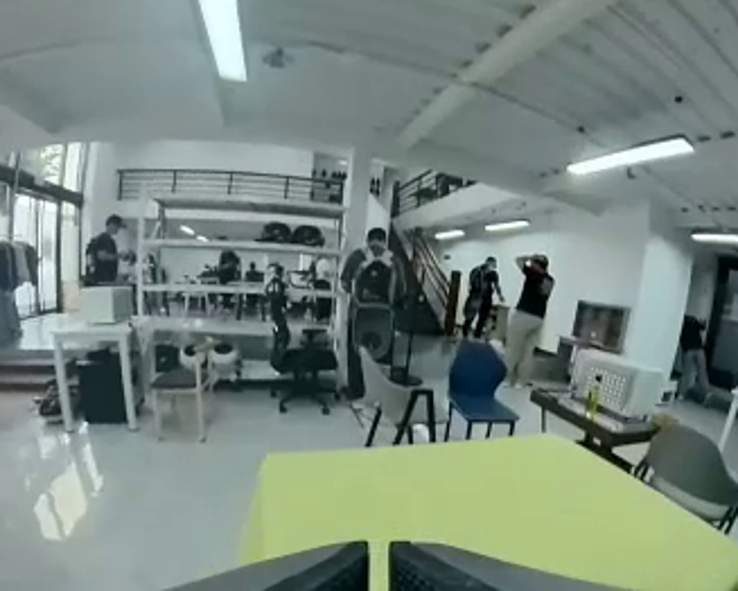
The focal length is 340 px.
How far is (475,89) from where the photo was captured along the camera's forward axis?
2.996 metres

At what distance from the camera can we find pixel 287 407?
339.0 centimetres

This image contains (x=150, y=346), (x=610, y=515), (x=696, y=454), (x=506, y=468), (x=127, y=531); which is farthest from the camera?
(x=150, y=346)

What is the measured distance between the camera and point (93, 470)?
1867 mm

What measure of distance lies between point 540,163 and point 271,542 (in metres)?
5.682

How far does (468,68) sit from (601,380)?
2.826 m

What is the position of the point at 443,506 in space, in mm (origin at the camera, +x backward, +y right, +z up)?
(-583, 149, -412)

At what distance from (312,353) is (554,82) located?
3542 millimetres

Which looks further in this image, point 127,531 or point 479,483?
point 127,531

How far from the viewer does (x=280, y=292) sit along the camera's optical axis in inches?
135.32

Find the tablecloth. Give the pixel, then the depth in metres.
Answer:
(490, 499), 0.607 metres

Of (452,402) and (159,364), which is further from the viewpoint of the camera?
(159,364)

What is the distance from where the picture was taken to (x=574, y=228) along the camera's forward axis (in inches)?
242.23

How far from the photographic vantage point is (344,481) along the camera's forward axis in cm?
65.2

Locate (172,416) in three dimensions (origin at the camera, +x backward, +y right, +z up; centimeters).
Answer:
(-289.5, -190.0, -107.9)

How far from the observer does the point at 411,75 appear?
320.5 cm

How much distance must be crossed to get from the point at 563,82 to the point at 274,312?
11.470ft

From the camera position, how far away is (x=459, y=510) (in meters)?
0.570
